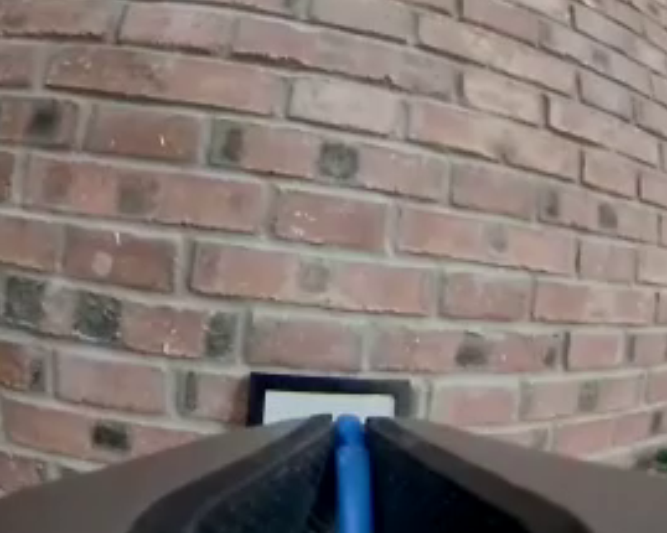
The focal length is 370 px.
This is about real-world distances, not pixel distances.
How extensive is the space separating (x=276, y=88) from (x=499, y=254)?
0.295 metres

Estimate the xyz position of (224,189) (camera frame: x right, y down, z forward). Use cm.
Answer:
(-10.2, -7.0, 33.6)

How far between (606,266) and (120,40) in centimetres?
62.9

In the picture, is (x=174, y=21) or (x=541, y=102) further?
(x=541, y=102)

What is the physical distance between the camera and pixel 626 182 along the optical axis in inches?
17.02

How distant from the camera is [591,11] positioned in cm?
42.9

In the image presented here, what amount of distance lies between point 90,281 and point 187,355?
11.2 cm

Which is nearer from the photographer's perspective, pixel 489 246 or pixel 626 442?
pixel 489 246

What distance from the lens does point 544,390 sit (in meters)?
0.405

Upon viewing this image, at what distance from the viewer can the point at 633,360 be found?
1.433 feet

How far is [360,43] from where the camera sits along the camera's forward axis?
1.176ft

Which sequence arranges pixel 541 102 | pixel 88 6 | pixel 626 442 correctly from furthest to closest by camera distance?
pixel 626 442 → pixel 541 102 → pixel 88 6

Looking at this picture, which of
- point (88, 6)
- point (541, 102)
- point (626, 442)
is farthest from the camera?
point (626, 442)

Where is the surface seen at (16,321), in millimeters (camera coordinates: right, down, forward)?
(-302, 57, 299)

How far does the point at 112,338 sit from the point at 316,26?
14.63 inches

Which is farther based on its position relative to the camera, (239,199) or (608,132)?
(608,132)

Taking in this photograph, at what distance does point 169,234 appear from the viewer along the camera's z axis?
0.327 metres

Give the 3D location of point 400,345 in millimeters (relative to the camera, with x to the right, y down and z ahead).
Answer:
(66, 80, 369)

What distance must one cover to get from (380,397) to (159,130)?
0.329 m

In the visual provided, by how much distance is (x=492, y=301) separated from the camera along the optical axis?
15.28 inches

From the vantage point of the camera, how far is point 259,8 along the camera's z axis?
33.8 cm

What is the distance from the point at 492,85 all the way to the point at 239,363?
1.350 feet

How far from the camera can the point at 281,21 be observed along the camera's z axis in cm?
34.2
